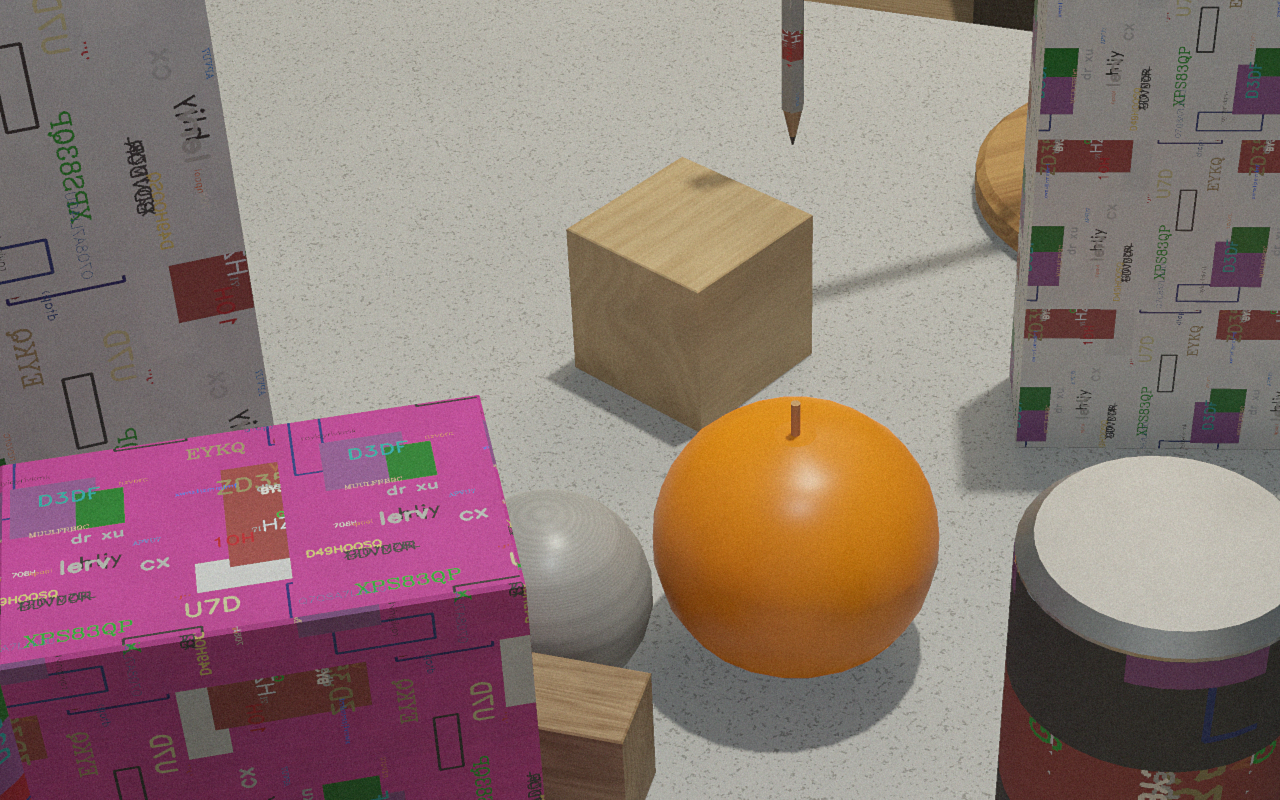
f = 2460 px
1. Is point column 103, row 176 nearer the camera than the block at column 691, row 292, or is it the reverse?
Point column 103, row 176
2. Point column 73, row 12 or point column 1192, row 239: which one is nearer the camera?
Point column 73, row 12
3. Give me the depth of point column 1128, row 621. (Unit: inches)
20.2 inches
